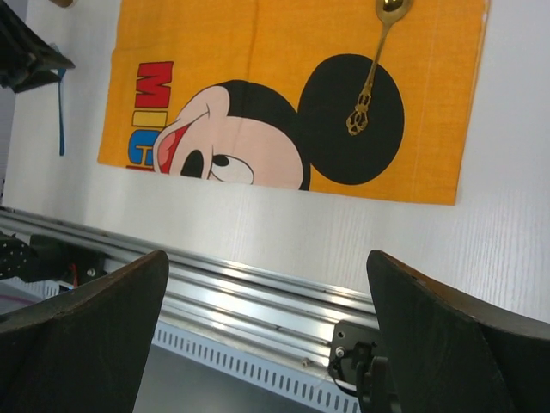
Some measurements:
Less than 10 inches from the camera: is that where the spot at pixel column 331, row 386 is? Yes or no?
No

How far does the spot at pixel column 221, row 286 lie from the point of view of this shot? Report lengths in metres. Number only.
0.486

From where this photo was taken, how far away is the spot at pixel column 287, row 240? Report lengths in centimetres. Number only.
44.8

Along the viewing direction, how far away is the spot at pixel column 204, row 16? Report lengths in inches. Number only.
20.2

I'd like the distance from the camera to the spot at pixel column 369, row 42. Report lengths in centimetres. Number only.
41.1

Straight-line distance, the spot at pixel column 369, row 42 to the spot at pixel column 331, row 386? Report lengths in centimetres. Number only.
42.8

